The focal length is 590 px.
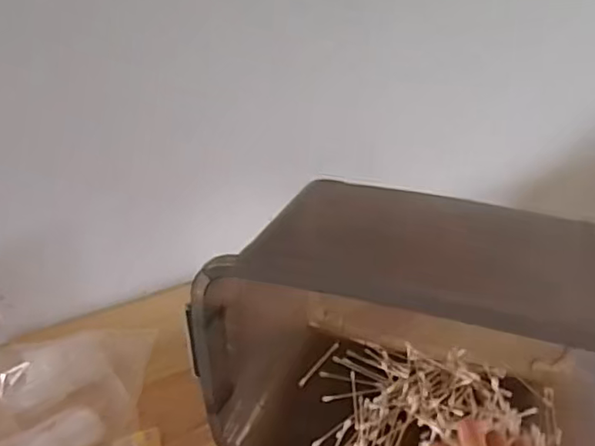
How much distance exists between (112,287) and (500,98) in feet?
2.180

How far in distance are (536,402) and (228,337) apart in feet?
1.092

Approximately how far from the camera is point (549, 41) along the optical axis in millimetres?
917

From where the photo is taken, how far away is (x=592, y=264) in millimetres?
451

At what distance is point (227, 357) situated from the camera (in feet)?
1.809

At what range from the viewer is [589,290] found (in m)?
0.427

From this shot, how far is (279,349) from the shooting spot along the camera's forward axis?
631 mm

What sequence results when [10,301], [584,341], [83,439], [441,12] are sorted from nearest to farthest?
[584,341], [83,439], [10,301], [441,12]

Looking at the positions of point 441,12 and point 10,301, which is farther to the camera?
point 441,12

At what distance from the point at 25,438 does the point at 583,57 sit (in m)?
0.948

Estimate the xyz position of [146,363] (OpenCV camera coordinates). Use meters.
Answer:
(-0.165, 0.156, 0.680)

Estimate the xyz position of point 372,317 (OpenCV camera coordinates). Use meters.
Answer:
(0.090, 0.111, 0.686)

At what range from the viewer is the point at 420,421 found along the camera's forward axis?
58.5 cm

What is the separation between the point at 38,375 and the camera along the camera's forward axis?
65.0 centimetres

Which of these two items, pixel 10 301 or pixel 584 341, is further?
pixel 10 301

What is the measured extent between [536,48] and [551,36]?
30 millimetres

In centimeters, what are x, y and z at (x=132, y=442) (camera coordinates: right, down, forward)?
(-16.1, 21.8, 60.8)

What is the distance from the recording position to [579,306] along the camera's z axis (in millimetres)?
414

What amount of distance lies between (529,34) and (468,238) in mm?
586

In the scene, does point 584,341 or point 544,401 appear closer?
point 584,341

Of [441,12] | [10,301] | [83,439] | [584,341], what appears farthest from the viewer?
[441,12]

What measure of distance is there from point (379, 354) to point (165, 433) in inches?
9.42

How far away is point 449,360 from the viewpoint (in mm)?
636
